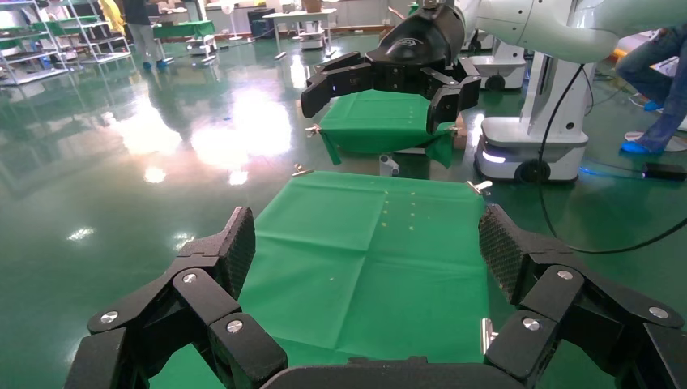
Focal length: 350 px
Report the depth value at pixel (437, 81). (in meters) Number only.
0.303
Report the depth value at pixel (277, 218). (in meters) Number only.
0.972
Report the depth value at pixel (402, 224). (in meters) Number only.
0.939
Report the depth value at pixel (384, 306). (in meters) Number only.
0.713
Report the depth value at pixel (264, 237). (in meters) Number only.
0.899
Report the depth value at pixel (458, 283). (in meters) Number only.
0.765
